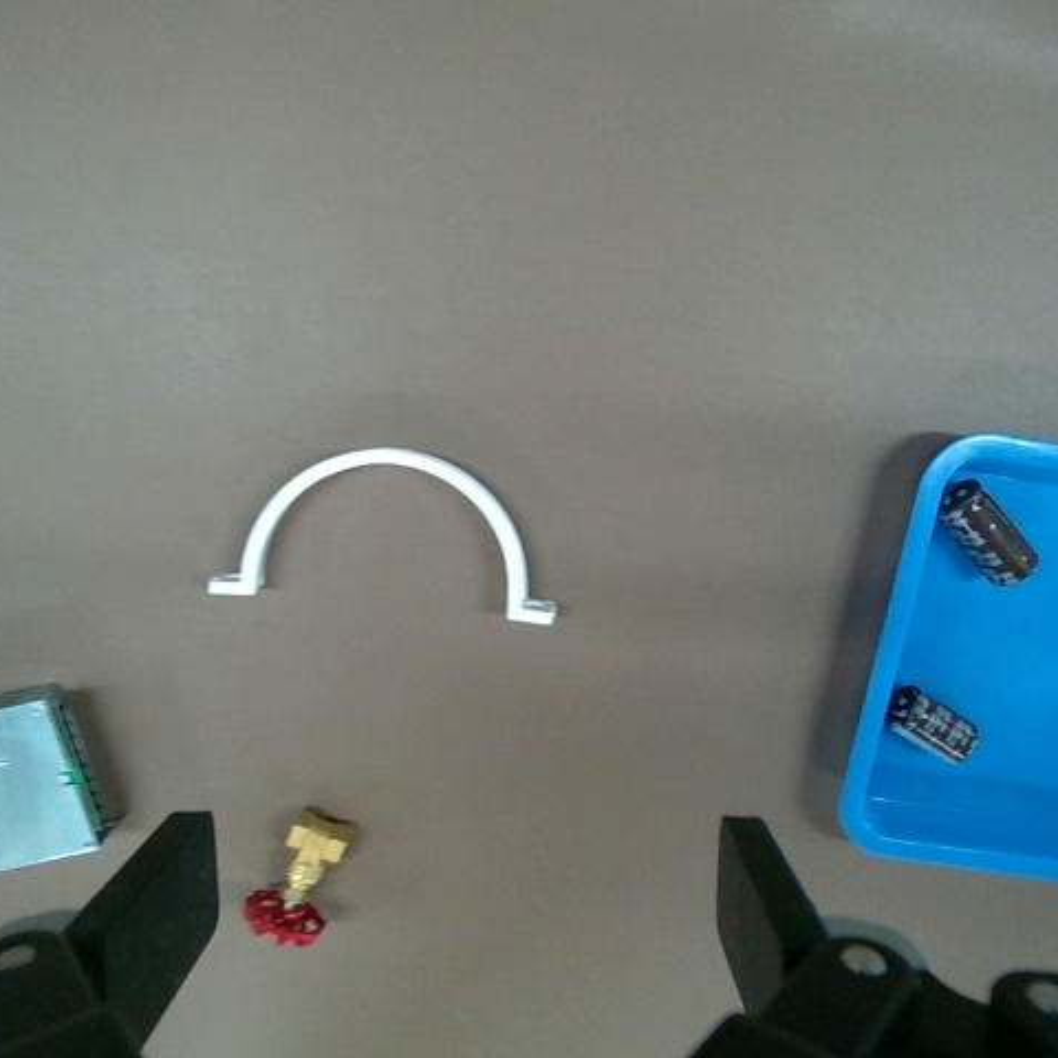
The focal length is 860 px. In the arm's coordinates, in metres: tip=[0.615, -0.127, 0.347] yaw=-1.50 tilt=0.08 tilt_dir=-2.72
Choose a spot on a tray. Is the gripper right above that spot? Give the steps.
Tray: pixel (873, 730)
Where the gripper would land: (488, 549)
Offset right in the picture ≈ 0.226 m
Offset up in the picture ≈ -0.109 m
Picture right, in the arm's axes = (cos(yaw), sin(yaw)) = (cos(-1.50), sin(-1.50)) = (0.071, -0.997)
Picture up, in the arm's axes = (-sin(yaw), cos(yaw)) = (0.997, 0.071)
Move = offset right × picture right + offset up × picture up = 0.226 × (0.071, -0.997) + (-0.109) × (0.997, 0.071) = (-0.093, -0.233) m
Goal = tip + move = (0.615, -0.127) + (-0.093, -0.233) = (0.522, -0.360) m
Distance to move = √((-0.093)² + (-0.233)²) = 0.251 m
Lined up (within 0.02 m)? 0.251 ≥ 0.02, so no
